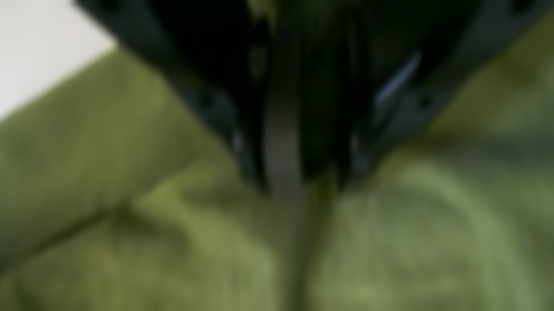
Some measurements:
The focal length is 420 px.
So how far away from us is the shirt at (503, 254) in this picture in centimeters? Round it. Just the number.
12
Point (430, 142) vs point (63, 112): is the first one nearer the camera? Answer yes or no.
Yes
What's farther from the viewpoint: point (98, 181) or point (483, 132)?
point (98, 181)
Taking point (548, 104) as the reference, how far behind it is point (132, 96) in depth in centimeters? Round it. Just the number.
3
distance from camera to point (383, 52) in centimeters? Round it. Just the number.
9
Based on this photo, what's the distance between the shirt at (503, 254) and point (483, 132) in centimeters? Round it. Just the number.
4
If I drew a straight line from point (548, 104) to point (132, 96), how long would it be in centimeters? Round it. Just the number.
13
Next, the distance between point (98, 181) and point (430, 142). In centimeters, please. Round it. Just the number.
11
